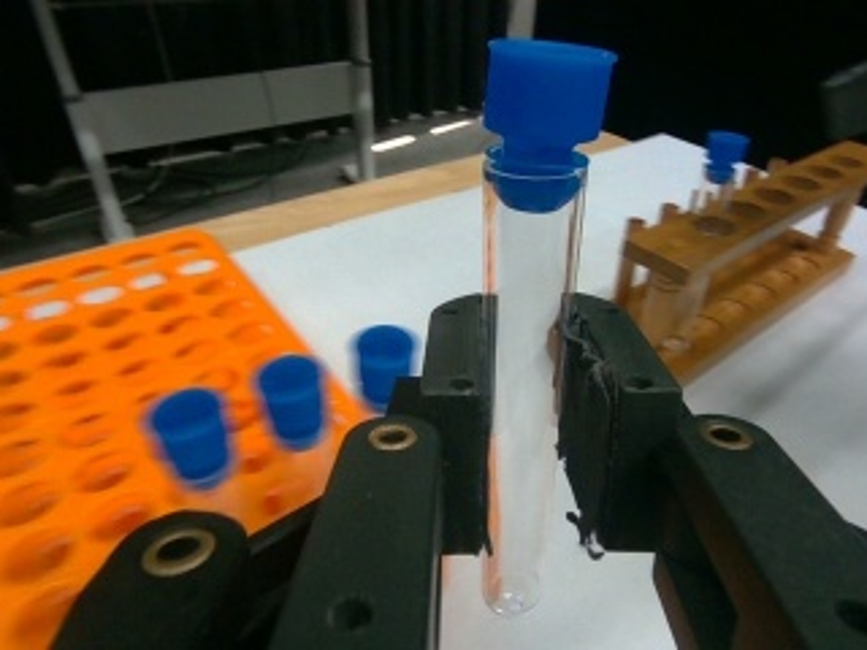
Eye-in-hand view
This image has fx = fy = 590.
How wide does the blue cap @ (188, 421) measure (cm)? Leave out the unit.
1.3
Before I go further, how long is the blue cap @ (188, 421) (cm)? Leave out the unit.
2.1
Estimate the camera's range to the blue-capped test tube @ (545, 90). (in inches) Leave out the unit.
2.3
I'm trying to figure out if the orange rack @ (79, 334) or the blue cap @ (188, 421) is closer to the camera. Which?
blue cap
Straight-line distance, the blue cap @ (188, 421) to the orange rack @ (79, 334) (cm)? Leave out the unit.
16.6
